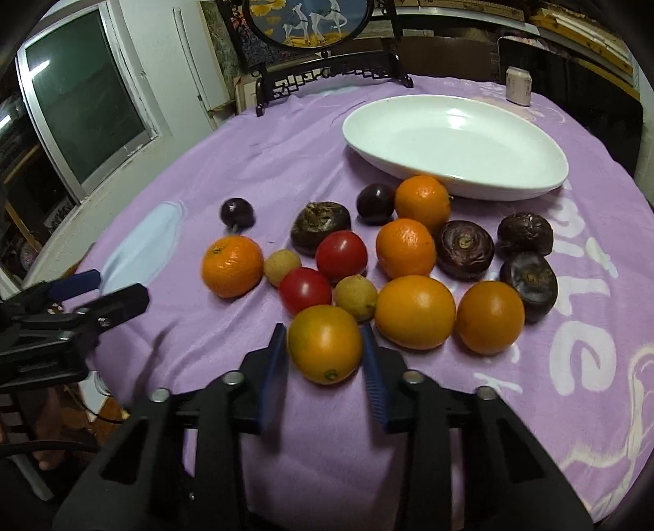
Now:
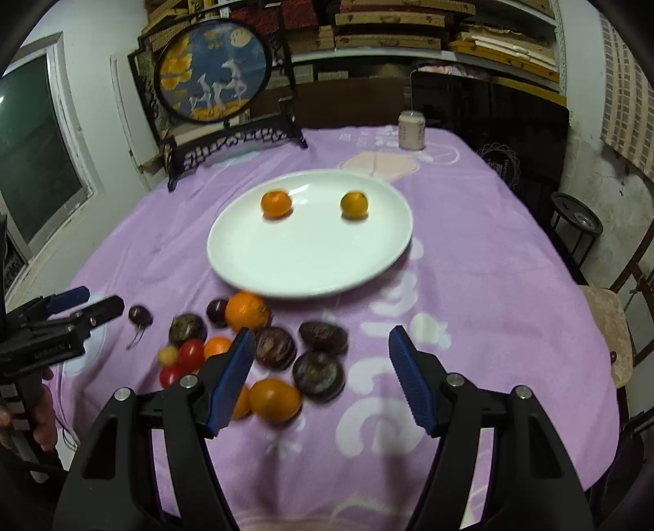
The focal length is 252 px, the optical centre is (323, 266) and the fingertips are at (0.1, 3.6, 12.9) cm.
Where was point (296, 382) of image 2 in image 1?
[515, 290]
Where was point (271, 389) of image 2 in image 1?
[497, 298]
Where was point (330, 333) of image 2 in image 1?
[540, 231]
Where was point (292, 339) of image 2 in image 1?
[490, 236]
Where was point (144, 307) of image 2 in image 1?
[246, 202]
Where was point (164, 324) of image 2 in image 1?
[278, 222]
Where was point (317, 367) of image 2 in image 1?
[535, 271]
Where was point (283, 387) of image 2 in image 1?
[510, 295]
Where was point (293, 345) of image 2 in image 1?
[493, 244]
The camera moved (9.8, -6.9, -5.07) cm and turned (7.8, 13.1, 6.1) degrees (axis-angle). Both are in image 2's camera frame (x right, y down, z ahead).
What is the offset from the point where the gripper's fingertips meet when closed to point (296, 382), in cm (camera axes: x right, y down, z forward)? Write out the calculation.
Match in image 1: (515, 290)
Lens distortion: too large to triangulate
Depth by eye ≈ 17.7 cm
Right of the camera ≈ -2.1 cm
Down from the camera ≈ 8.9 cm
From the fingertips = (right, down, depth) - fingertips = (-2.1, 8.9, 17.7) - (0.1, 3.6, 12.9) = (-2.2, 5.3, 4.8) cm
Between the fingers? no
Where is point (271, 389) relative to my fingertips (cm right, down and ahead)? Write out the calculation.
Match in image 1: (497, 298)
Lens distortion: too large to triangulate
Depth by eye ≈ 16.0 cm
Right of the camera ≈ -3.7 cm
Down from the camera ≈ 8.7 cm
From the fingertips = (right, down, depth) - fingertips = (-3.7, 8.7, 16.0) - (0.1, 3.6, 12.9) = (-3.8, 5.1, 3.1) cm
Between the fingers? no
